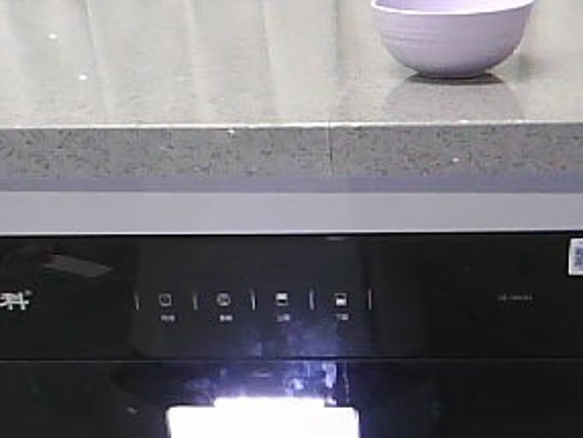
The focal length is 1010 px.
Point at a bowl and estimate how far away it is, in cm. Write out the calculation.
Location: (449, 33)
Edges: (380, 32), (522, 32)
Apparent span = 522 - 380 = 142 px
Physical span ≈ 11.5 cm
Depth = focal length · physical span / apparent span = 1010 · 11.5 / 142 = 81.8 cm
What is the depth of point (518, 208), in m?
0.772
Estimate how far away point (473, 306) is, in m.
0.814
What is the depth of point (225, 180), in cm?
76.7
